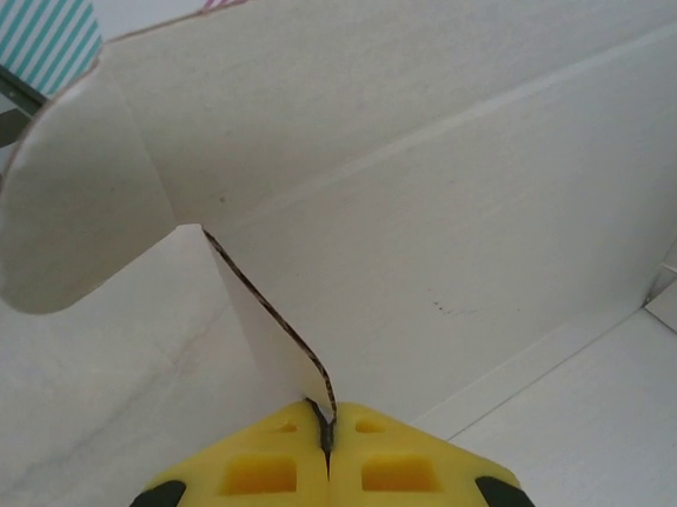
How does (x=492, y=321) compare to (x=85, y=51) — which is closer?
(x=492, y=321)

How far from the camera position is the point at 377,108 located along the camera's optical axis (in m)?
0.074

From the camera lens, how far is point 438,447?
0.072 metres

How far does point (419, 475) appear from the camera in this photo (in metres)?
0.072

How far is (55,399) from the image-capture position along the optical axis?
0.209 metres

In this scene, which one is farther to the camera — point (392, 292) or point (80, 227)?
point (392, 292)

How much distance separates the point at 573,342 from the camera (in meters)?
0.232

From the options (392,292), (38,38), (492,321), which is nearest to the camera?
(392,292)

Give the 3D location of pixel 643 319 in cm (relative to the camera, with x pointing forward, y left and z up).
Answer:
(26.6, -17.4, -3.8)

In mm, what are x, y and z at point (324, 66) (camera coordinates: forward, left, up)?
(64, 2, 26)

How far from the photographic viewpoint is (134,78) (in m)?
0.050

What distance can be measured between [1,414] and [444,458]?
0.720ft

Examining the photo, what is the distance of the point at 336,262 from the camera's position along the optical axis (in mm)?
92

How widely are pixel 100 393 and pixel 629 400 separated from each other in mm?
256

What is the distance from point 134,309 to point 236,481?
7.91 inches

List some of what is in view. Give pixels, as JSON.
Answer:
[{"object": "box panel", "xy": [426, 208]}]

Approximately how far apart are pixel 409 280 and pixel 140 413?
0.158m

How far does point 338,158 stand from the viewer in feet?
0.249
